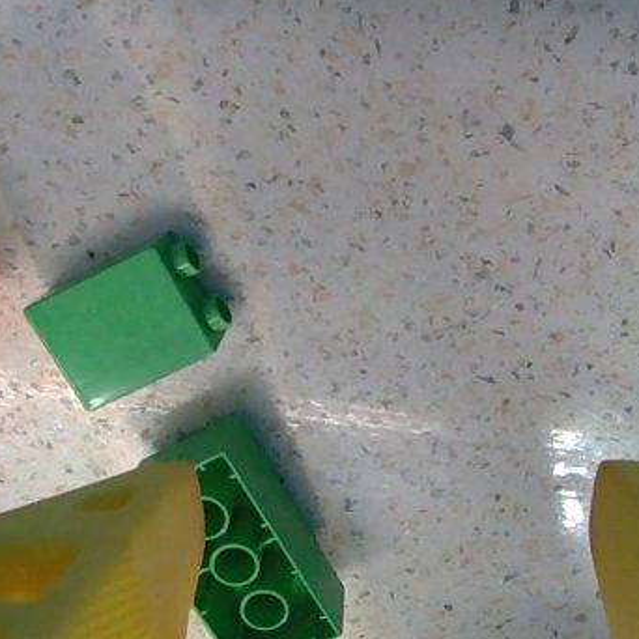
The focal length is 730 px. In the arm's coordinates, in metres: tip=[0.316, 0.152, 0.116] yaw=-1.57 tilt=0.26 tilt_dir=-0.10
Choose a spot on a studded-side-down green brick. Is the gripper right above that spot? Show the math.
Studded-side-down green brick: pixel (255, 567)
Where the gripper would land: (383, 279)
Offset right in the image ~ -0.035 m
Offset up in the image ~ -0.073 m
Image right, in the arm's axes = (cos(yaw), sin(yaw)) = (cos(-1.57), sin(-1.57)) = (0.001, -1.000)
Image up, in the arm's axes = (-sin(yaw), cos(yaw)) = (1.000, 0.001)
Move = offset right * image right + offset up * image up = -0.035 * (0.001, -1.000) + (-0.073) * (1.000, 0.001) = (-0.073, 0.035) m
New position = tip + move = (0.316, 0.152) + (-0.073, 0.035) = (0.243, 0.187) m
Length of the move = sqrt((-0.073)**2 + 0.035**2) = 0.081 m
Lined up (within 0.02 m)? 0.081 >= 0.02, so no
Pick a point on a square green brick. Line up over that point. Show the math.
Square green brick: pixel (131, 318)
Where the gripper would land: (383, 279)
Offset right in the image ~ -0.062 m
Offset up in the image ~ -0.004 m
Image right, in the arm's axes = (cos(yaw), sin(yaw)) = (cos(-1.57), sin(-1.57)) = (0.001, -1.000)
Image up, in the arm's axes = (-sin(yaw), cos(yaw)) = (1.000, 0.001)
Move = offset right * image right + offset up * image up = -0.062 * (0.001, -1.000) + (-0.004) * (1.000, 0.001) = (-0.004, 0.062) m
New position = tip + move = (0.316, 0.152) + (-0.004, 0.062) = (0.312, 0.214) m
Length of the move = sqrt((-0.004)**2 + 0.062**2) = 0.062 m
Lined up to begin with (within 0.02 m)? 0.062 >= 0.02, so no
